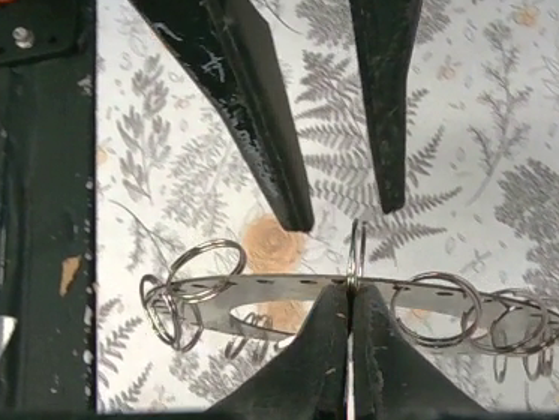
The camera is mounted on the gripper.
What's the distance from my viewpoint to the spot at column 63, row 38 (mm)?
Approx. 484 millimeters

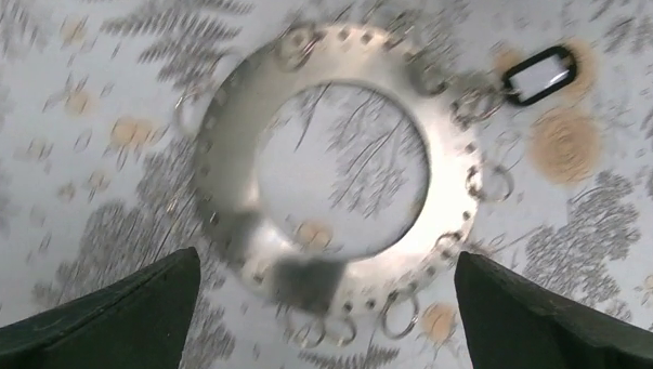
What's the distance from my viewpoint to the spot at column 68, row 190 (mm)?
Approx. 209 millimeters

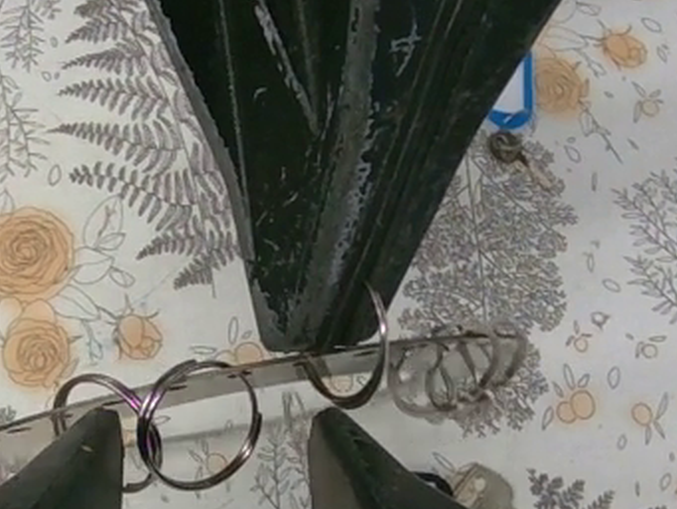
What's the distance from my viewpoint to the spot at column 511, row 56 (mm)?
Approx. 124 millimeters

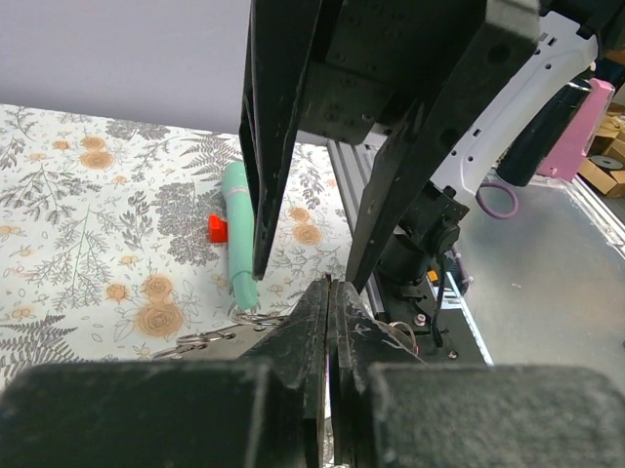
What's the distance from my viewpoint to the spot at column 490, row 230 (mm)?
Approx. 675 millimeters

